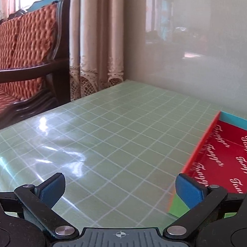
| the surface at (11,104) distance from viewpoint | 68.5 centimetres. |
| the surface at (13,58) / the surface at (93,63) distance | 68.9 centimetres. |
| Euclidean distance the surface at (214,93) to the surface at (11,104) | 76.4 centimetres. |
